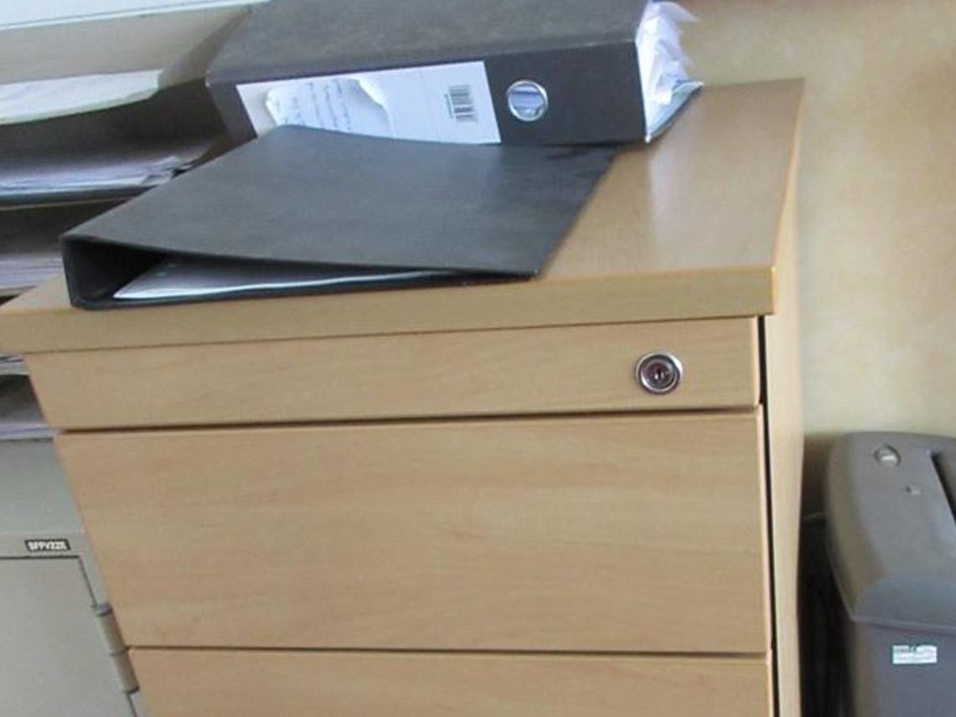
The depth of the top drawer of pedestal at x=408, y=377 is 0.956 m.
The distance from the camera to the grey lever arch file at x=337, y=218 comes out to 0.970 m.
Relative to the camera, the wooden pedestal drawer unit at x=485, y=665 sits at a depth of 1.045 m.
Looking at the spot at x=919, y=182 and the spot at x=678, y=559, the camera sits closer to the spot at x=678, y=559.
